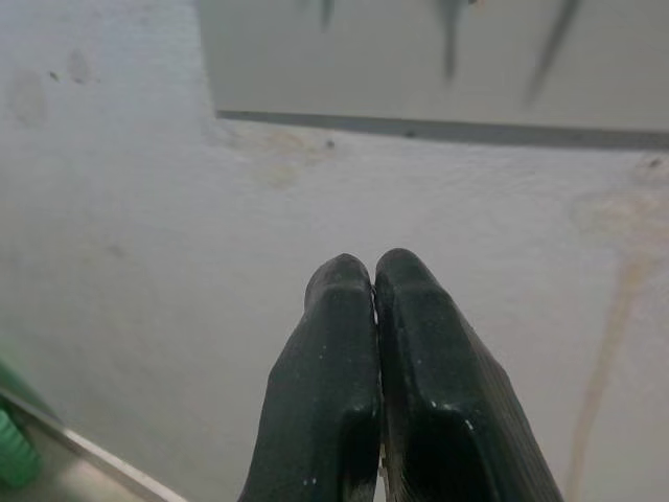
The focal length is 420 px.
[INFO] range to pixel 142,279 (centimeters): 45.5
[INFO] nearest pick (pixel 101,314, pixel 597,19): pixel 597,19
[INFO] viewer distance to pixel 456,188 (centimeters): 23.9
[INFO] nearer to lens (pixel 310,177 / pixel 175,282): pixel 310,177
[INFO] camera range to pixel 513,248 (centimeters): 24.0
[INFO] Euclidean pixel 310,177–pixel 513,248 (centimeters): 13.4
